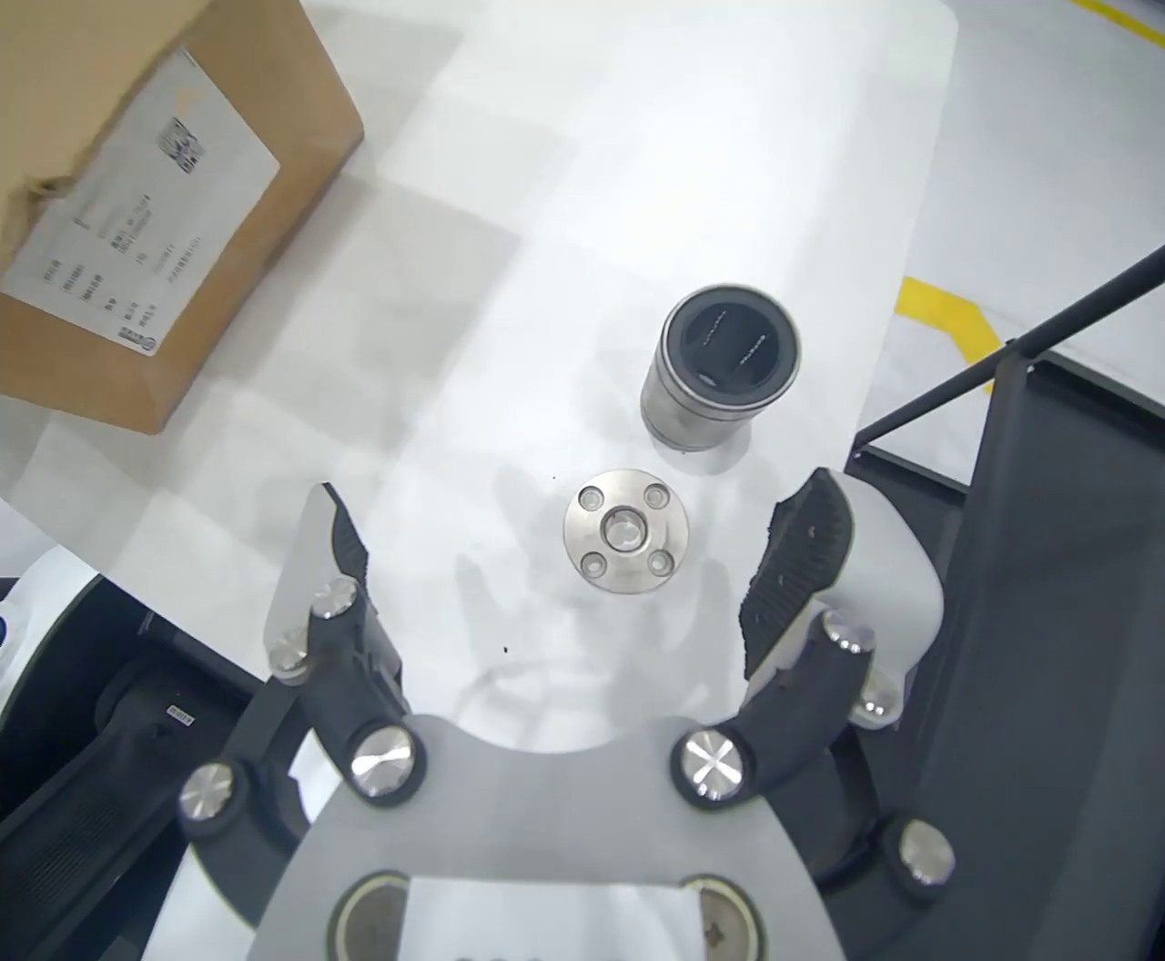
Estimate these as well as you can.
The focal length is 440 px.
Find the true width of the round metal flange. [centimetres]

Roughly 6.0 cm.

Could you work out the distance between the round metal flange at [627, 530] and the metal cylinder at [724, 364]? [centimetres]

Roughly 8.9 cm.

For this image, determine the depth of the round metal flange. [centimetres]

Roughly 21.2 cm.

